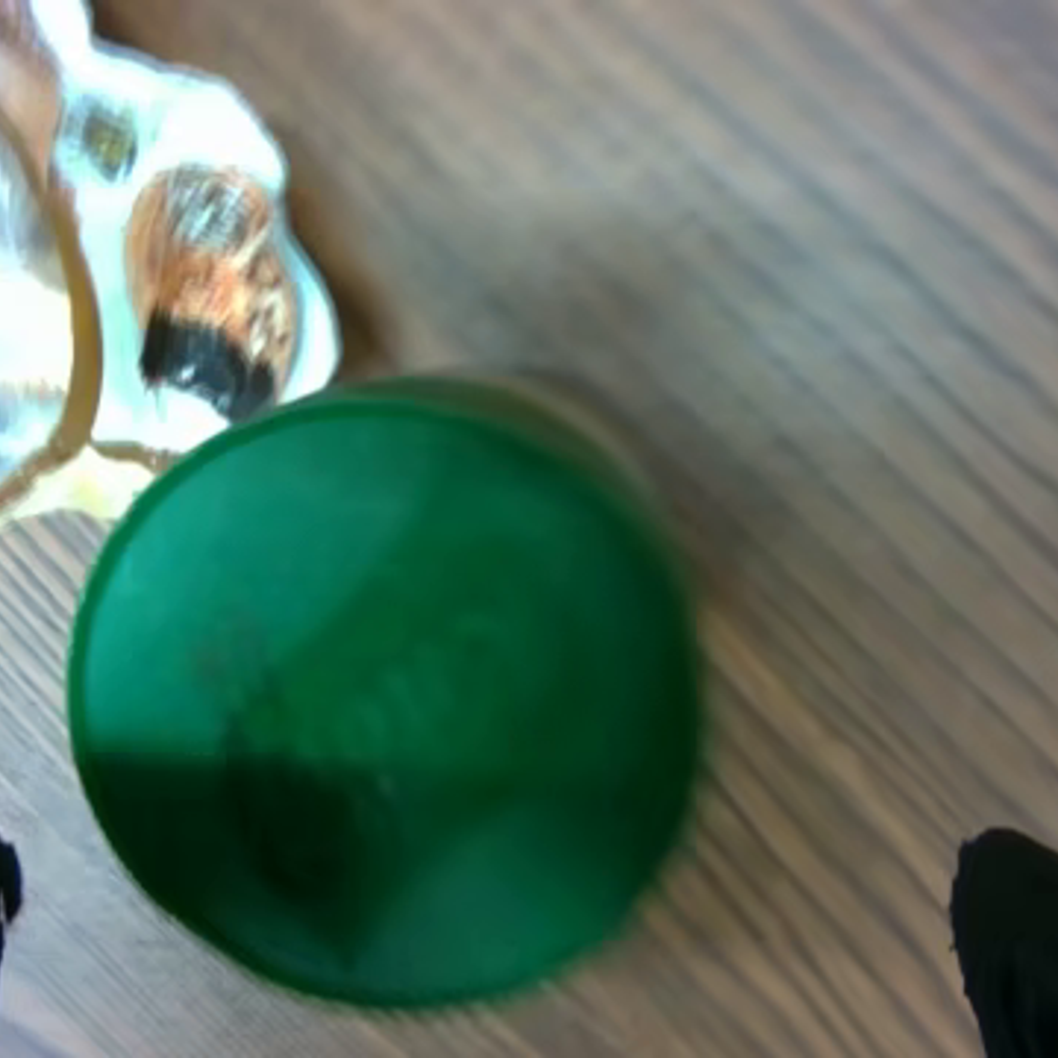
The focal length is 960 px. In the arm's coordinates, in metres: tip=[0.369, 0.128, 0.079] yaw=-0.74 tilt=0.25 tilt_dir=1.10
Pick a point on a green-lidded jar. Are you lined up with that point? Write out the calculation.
Green-lidded jar: pixel (386, 724)
Where the gripper would land: (499, 865)
Error right in the image ≈ -0.011 m
Error up in the image ≈ 0.015 m
Image right, in the arm's axes = (cos(yaw), sin(yaw)) = (cos(-0.74), sin(-0.74)) = (0.738, -0.674)
Image up, in the arm's axes = (-sin(yaw), cos(yaw)) = (0.674, 0.738)
Move = error right * image right + error up * image up = -0.011 * (0.738, -0.674) + 0.015 * (0.674, 0.738) = (0.002, 0.018) m
Goal = tip + move = (0.369, 0.128) + (0.002, 0.018) = (0.371, 0.146) m
Length of the move = sqrt(0.002^2 + 0.018^2) = 0.018 m
Lined up (within 0.02 m)? 0.018 < 0.02, so yes
